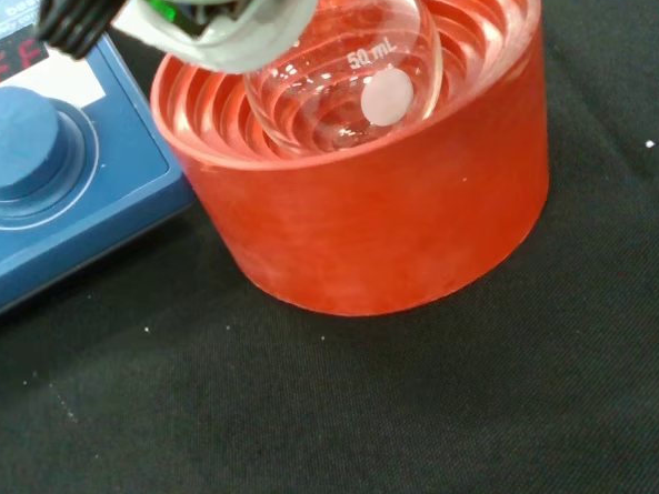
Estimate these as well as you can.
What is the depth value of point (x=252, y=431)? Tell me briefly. It's about 0.154 m away.
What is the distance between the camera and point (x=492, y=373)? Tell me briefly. 0.148 m.
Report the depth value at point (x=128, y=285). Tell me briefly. 0.195 m or so.
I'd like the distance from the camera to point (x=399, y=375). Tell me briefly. I'd say 0.153 m.
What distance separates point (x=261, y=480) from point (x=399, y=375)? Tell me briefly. roughly 0.038 m
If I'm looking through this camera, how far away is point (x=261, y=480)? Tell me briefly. About 0.145 m.
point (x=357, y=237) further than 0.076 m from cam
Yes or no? yes
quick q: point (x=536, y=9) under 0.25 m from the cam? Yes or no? yes
